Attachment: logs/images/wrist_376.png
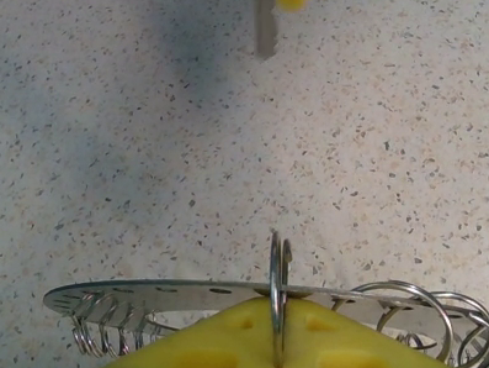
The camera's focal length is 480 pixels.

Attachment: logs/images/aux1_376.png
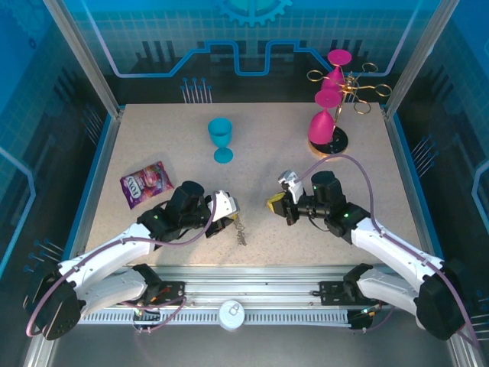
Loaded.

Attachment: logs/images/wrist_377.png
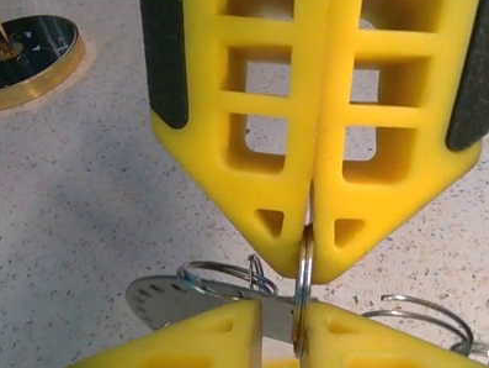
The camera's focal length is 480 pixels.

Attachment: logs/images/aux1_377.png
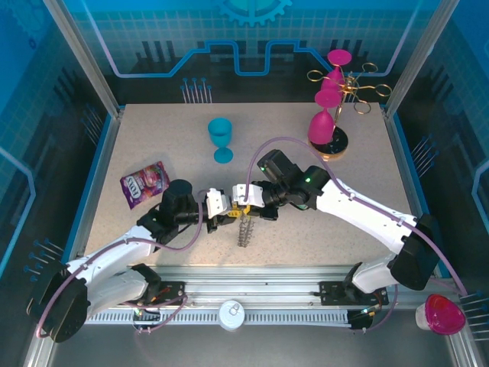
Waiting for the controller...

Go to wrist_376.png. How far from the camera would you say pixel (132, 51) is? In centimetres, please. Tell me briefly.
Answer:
Looks like 31.4 cm.
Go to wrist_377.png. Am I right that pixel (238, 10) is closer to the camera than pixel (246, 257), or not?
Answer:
yes
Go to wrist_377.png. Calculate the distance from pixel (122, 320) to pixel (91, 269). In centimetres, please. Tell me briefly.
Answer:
Estimated: 4.8 cm.
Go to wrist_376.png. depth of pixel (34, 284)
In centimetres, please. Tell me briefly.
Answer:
Approximately 25.9 cm.
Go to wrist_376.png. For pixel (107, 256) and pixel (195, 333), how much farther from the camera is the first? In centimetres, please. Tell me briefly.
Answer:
My estimate is 18.0 cm.
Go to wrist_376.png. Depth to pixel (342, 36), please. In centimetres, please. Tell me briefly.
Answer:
Somewhere near 29.3 cm.
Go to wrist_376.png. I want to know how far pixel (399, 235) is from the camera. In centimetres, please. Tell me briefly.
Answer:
Looks like 23.8 cm.
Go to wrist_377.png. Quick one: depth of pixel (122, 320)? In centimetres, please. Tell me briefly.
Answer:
The camera is 30.3 cm from pixel (122, 320).
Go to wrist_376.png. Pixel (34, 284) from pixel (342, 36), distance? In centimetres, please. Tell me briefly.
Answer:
Looks like 22.6 cm.
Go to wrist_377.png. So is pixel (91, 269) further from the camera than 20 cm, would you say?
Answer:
yes
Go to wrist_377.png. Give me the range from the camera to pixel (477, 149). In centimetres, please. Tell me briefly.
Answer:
It's 6.9 cm away.
